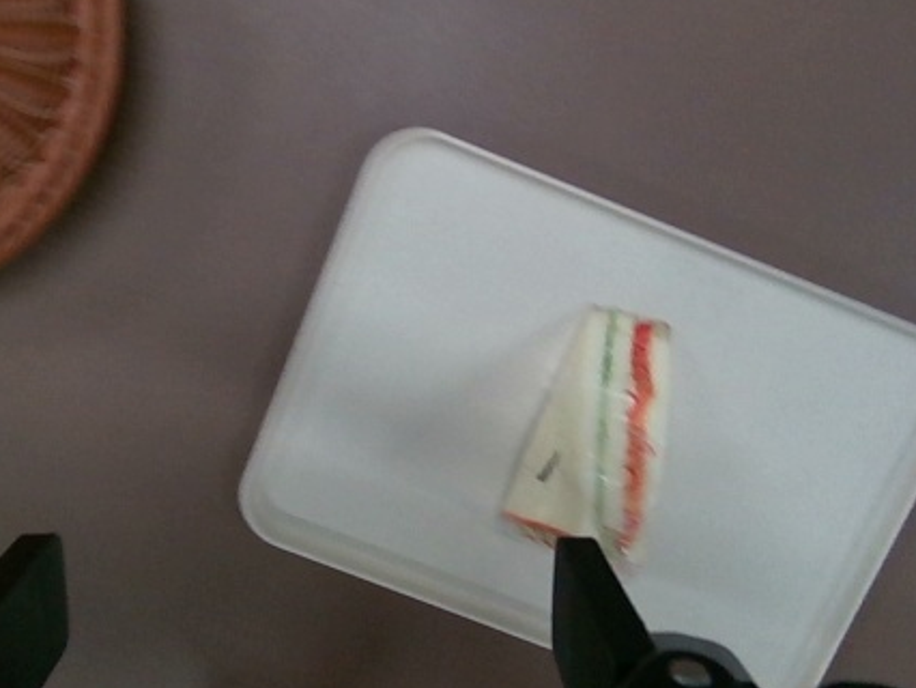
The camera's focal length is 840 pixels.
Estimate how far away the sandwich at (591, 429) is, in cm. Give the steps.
Actual size: about 7.3 cm
Endpoints: (537, 415), (659, 448)
Size in the image = sqrt((659 - 537)^2 + (448 - 415)^2) = 126 px
Depth = focal length * actual size / size in the image = 840 * 7.3 / 126 = 48.7 cm
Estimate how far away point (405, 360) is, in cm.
49.9
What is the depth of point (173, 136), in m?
0.483
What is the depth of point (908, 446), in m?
0.500
